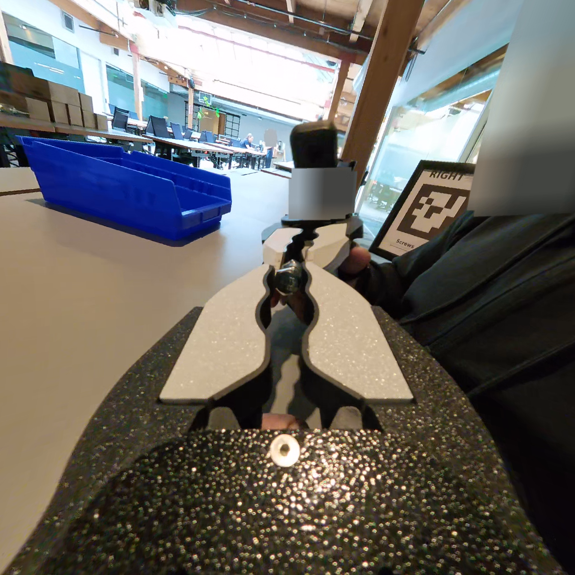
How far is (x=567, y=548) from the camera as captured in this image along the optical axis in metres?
0.122

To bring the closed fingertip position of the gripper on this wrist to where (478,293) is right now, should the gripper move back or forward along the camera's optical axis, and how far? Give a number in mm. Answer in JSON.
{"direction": "forward", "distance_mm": 68}

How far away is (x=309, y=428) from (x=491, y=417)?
4.84 inches

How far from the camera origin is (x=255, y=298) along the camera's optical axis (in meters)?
0.101

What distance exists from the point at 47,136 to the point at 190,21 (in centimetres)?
520.9

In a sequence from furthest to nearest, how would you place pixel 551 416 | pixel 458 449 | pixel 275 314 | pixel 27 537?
pixel 275 314 > pixel 551 416 > pixel 27 537 > pixel 458 449

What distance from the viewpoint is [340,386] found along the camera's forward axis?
6.7 centimetres

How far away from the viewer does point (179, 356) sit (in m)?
0.075

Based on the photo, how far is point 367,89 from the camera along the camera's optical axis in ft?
4.627

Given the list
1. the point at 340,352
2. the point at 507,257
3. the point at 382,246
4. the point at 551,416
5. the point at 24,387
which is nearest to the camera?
the point at 340,352

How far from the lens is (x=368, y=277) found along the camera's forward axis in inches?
12.34

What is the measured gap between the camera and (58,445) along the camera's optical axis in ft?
0.468

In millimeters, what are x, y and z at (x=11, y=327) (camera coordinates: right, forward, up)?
(-233, 204, -34)

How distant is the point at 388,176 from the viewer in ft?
15.323

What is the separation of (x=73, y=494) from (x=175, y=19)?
6.720 meters

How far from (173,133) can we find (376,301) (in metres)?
5.711

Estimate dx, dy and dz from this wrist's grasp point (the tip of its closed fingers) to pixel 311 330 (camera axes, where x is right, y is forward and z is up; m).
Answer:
(0.008, -0.058, -0.025)

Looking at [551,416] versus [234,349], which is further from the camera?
[551,416]

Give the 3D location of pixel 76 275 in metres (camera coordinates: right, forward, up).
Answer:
(-0.249, 0.285, 0.015)

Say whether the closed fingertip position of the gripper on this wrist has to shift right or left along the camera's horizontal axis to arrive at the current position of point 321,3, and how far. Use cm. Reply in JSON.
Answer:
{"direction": "right", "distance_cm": 60.3}

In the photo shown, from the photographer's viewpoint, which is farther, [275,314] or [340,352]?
[275,314]

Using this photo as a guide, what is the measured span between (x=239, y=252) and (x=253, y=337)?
39.5 cm

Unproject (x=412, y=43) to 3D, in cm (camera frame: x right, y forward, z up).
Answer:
(234.3, 453.1, 458.7)

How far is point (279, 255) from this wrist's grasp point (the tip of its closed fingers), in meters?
0.023

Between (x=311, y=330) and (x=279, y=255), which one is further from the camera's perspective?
(x=279, y=255)

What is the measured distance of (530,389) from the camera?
147mm

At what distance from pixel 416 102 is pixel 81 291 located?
19.664 feet
